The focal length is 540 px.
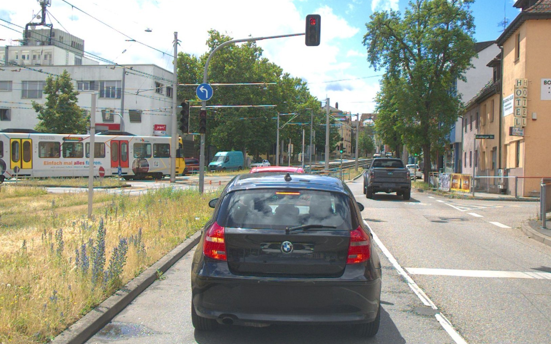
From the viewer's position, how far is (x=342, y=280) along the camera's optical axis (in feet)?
14.0

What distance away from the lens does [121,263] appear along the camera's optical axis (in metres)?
6.33

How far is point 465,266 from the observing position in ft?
28.0

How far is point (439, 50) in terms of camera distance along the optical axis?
35.2m

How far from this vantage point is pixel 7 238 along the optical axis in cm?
993

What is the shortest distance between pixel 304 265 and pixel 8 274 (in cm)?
401

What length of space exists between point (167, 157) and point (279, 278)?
41.7m

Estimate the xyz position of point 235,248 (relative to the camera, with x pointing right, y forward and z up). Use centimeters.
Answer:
(-33, 451, -60)

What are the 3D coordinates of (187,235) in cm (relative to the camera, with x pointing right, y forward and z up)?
(-167, 1035, -114)

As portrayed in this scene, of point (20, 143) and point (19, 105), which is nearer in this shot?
point (20, 143)

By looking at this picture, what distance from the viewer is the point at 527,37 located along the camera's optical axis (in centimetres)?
2684

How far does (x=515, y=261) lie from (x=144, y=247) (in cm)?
599

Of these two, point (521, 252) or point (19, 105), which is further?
point (19, 105)

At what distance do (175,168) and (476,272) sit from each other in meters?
33.5

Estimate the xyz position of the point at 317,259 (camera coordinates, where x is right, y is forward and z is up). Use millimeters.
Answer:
(335, 4324, -660)

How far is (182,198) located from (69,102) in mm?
52479

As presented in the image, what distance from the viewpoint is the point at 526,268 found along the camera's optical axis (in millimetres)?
8559

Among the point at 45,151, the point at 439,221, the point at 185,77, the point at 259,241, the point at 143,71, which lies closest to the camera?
the point at 259,241

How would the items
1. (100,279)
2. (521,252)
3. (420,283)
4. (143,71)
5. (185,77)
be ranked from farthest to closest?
(185,77) > (143,71) > (521,252) > (420,283) > (100,279)

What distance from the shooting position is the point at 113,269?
6138 millimetres

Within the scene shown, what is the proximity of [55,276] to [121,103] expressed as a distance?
215 feet

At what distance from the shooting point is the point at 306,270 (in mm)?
4297

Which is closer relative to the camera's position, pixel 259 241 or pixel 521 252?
pixel 259 241
